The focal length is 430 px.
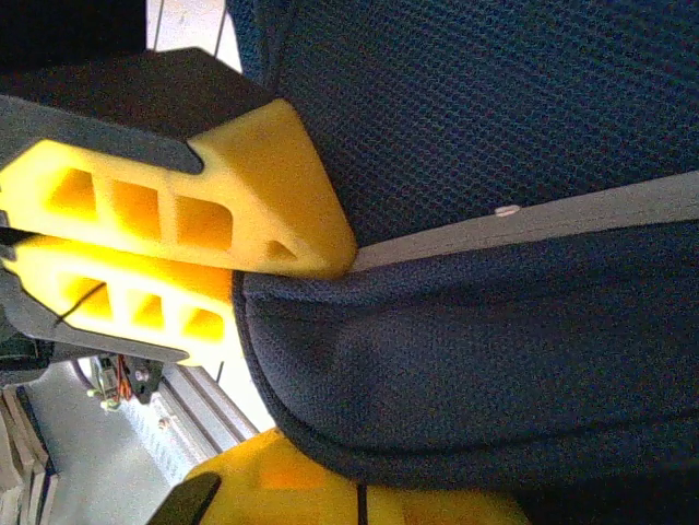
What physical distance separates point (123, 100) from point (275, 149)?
27 millimetres

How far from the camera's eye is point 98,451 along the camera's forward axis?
51.3 centimetres

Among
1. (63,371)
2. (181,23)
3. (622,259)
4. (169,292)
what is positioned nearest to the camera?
(622,259)

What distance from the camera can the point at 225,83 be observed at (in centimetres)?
8.8

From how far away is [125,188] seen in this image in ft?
0.25

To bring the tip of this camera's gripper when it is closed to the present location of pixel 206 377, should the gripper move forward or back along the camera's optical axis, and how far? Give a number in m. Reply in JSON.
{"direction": "forward", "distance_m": 0.257}

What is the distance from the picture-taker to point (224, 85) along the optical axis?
0.284 ft

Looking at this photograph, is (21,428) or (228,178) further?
(21,428)

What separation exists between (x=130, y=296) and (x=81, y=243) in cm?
1.4

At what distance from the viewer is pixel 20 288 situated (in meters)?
0.09

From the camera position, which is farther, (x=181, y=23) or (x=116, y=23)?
(x=181, y=23)

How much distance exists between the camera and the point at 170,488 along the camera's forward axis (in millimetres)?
396

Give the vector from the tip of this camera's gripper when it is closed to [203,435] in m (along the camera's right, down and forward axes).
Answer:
(-0.123, 0.106, 0.264)

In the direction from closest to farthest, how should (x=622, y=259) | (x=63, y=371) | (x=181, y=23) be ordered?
(x=622, y=259)
(x=181, y=23)
(x=63, y=371)

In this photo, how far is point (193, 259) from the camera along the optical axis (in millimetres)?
85

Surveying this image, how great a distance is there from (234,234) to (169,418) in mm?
369

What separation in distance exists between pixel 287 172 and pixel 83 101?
35 millimetres

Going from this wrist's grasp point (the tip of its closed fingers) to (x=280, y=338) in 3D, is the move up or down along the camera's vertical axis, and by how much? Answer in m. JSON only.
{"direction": "up", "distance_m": 0.022}

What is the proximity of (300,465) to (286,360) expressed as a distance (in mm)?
17

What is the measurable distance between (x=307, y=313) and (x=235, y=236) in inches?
0.78

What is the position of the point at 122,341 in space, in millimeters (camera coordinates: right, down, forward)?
(-52, 17, 98)

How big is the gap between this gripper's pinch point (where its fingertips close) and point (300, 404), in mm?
27

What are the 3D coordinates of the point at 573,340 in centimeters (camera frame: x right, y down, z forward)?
(3.2, 1.0, 6.1)

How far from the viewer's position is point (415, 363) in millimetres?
68

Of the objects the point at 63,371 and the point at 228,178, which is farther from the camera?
the point at 63,371

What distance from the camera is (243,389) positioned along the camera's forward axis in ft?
1.05

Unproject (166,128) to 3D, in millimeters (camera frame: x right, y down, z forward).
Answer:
(-30, -23, 70)
